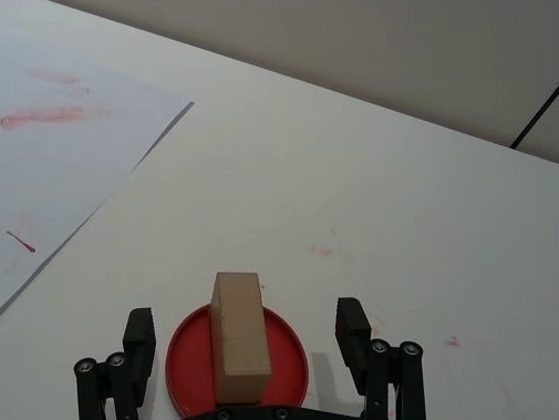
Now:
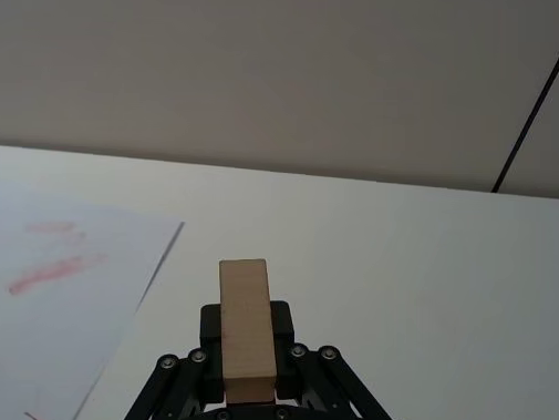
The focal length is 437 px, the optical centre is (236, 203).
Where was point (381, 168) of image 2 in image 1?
[403, 103]
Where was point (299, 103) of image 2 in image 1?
[341, 10]
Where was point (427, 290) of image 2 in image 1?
[430, 212]
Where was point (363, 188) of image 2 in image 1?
[383, 113]
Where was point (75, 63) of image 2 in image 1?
out of view
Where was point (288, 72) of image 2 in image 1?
out of view
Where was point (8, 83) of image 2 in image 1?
out of view
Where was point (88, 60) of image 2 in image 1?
out of view
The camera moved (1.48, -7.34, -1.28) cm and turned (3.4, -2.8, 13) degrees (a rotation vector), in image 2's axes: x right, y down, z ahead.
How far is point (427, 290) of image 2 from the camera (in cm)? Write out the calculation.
Match in image 1: (430, 212)
Lens distortion: small
Without the rotation = (430, 212) rotated by (-3.4, 2.8, -13) degrees = (456, 191)
Parallax in y = 191 - 290 = -99 px
Pixels from centre = 191 - 203 = -12 px
Depth = (focal length · move down - pixels from centre · move ahead) / parallax = (437 · (-7.34) - (-12) · (-1.28)) / (-99) = (-3207.58 - 15.36) / (-99) = -3222.94 / (-99) = 32.6 cm
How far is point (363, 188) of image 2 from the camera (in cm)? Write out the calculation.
Match in image 1: (383, 113)
Lens distortion: small
Without the rotation = (383, 113) rotated by (-3.4, 2.8, -13) degrees = (384, 105)
Parallax in y = 105 - 188 = -83 px
Pixels from centre = 105 - 203 = -98 px
Depth = (focal length · move down - pixels from centre · move ahead) / parallax = (437 · (-7.34) - (-98) · (-1.28)) / (-83) = (-3207.58 - 125.44) / (-83) = -3333.02 / (-83) = 40.2 cm
